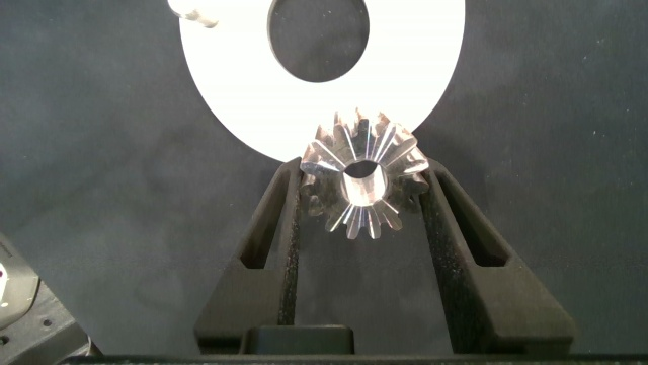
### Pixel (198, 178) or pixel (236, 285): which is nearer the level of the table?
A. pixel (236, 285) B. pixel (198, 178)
B

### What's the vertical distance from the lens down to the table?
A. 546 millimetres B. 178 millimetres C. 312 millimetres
B

